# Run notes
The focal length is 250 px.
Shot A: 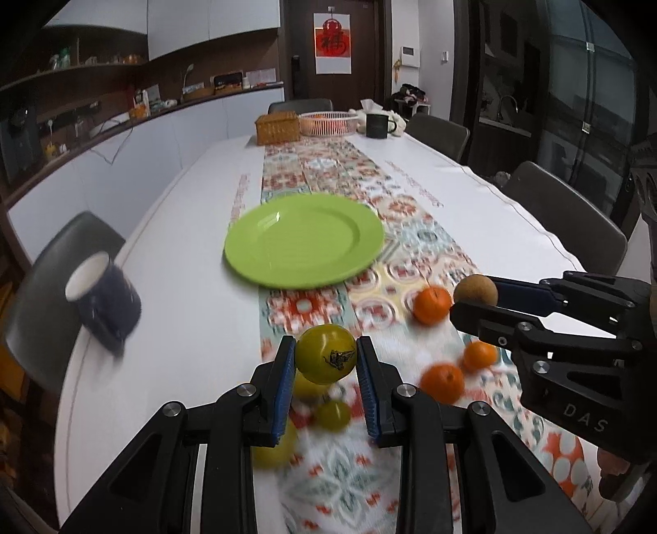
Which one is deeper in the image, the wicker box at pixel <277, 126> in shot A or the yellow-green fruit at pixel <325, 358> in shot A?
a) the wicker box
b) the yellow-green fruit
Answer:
a) the wicker box
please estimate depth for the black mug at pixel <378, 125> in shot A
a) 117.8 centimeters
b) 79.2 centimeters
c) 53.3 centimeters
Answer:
b) 79.2 centimeters
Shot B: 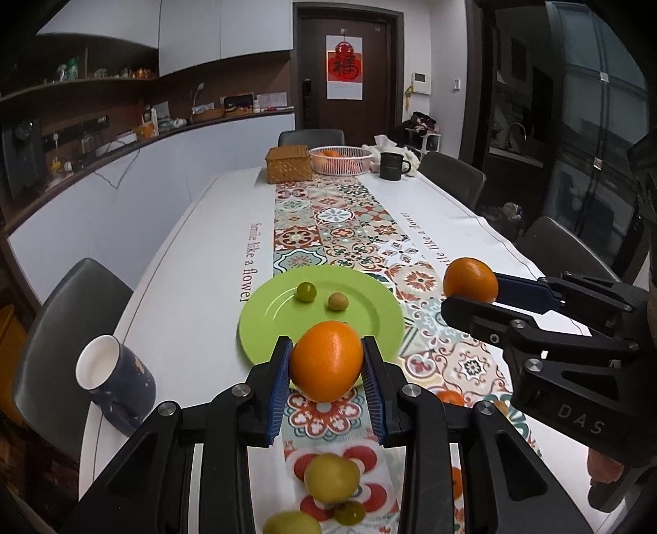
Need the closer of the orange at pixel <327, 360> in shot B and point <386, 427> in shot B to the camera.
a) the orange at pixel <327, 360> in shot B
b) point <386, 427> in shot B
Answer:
b) point <386, 427> in shot B
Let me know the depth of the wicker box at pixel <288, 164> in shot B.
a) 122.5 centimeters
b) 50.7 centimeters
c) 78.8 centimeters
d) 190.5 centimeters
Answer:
c) 78.8 centimeters
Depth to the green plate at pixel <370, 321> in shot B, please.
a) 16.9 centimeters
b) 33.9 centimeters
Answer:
b) 33.9 centimeters
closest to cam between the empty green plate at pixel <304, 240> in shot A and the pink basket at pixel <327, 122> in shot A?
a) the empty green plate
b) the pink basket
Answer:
a) the empty green plate
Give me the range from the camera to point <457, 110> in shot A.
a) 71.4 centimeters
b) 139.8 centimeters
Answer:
b) 139.8 centimeters
